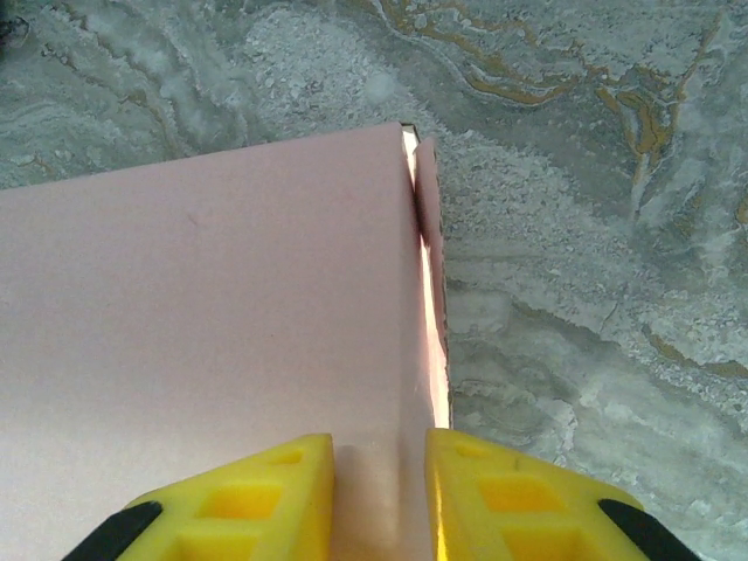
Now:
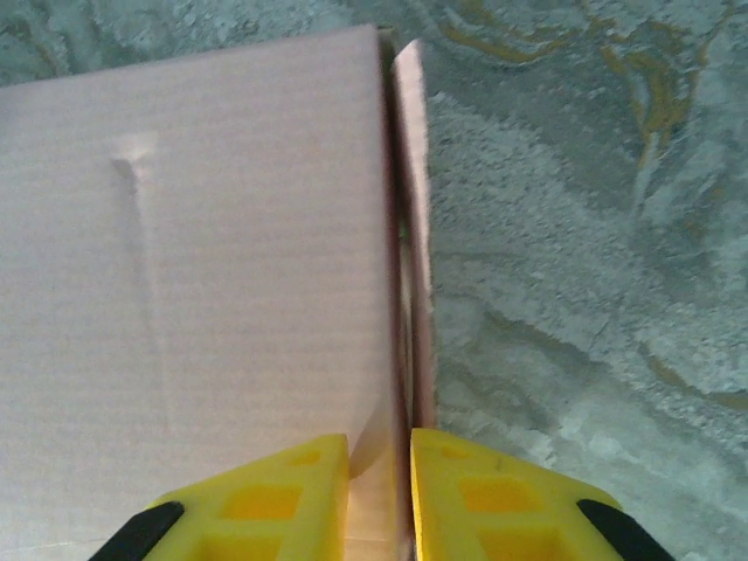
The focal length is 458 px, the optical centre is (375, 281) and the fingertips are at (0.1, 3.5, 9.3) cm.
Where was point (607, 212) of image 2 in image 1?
[609, 218]
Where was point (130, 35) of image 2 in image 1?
[223, 97]
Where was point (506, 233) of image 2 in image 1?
[527, 238]
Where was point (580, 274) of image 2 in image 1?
[589, 269]
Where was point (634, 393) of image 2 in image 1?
[640, 366]
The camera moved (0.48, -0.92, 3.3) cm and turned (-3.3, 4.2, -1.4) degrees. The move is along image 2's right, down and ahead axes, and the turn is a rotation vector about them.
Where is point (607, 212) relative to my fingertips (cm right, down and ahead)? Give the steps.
In image 1: (609, 218)
Lens distortion: small
With the camera's turn undone = (609, 218) rotated by (3.3, -4.2, 1.4) degrees = (572, 199)
Shift in x = 572 - 607 = -35 px
Pixels from centre = 572 - 375 = 197 px
Depth = (focal length * move right - pixels from centre * move ahead) / shift = (458 * 0.48 - 197 * 3.3) / (-35) = (219.84 - 650.1) / (-35) = -430.26 / (-35) = 12.3 cm
Right of the camera = (x - centre x) * depth / focal length = (607 - 375) * 12.3 / 458 = 6.2 cm
Down from the camera = (y - centre y) * depth / focal length = (212 - 281) * 12.3 / 458 = -1.9 cm
Offset = (right, down, depth) - fingertips = (6.2, -1.9, 12.3) - (0.1, 3.5, 9.3) = (6.1, -5.4, 3.0) cm
Between the fingers? no
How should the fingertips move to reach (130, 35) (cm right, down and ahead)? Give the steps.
In image 1: (223, 97)
Lens distortion: small
With the camera's turn undone = (223, 97) rotated by (3.3, -4.2, 1.4) degrees = (185, 56)
Shift in x = 185 - 130 = 55 px
Pixels from centre = 185 - 375 = -190 px
Depth = (focal length * move right - pixels from centre * move ahead) / shift = (458 * 0.48 - (-190) * 3.3) / 55 = (219.84 - (-627)) / 55 = 846.84 / 55 = 15.4 cm
Right of the camera: about -8.4 cm
Down from the camera: about -8.4 cm
Offset = (right, down, depth) - fingertips = (-8.4, -8.4, 15.4) - (0.1, 3.5, 9.3) = (-8.5, -11.9, 6.1) cm
Between the fingers? no
